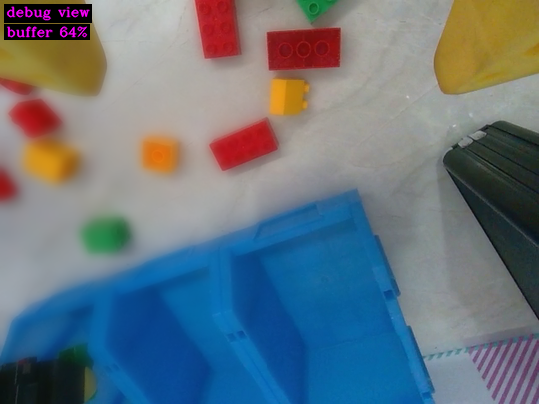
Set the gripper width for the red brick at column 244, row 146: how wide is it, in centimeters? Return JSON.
{"value_cm": 3.3}
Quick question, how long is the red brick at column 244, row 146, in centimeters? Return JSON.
{"value_cm": 6.6}
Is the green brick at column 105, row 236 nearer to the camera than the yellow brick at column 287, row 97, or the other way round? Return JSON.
{"value": "yellow brick"}
